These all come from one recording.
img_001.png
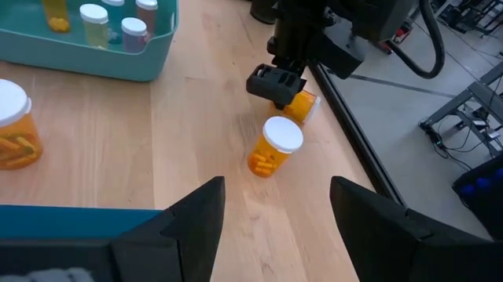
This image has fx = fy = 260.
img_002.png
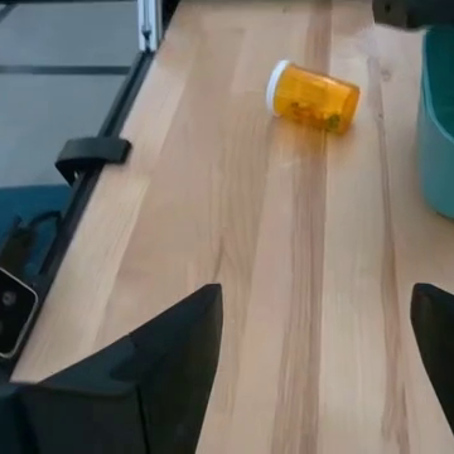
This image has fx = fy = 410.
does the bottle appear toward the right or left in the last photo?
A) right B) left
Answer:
A
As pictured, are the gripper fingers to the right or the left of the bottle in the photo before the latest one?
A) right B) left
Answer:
A
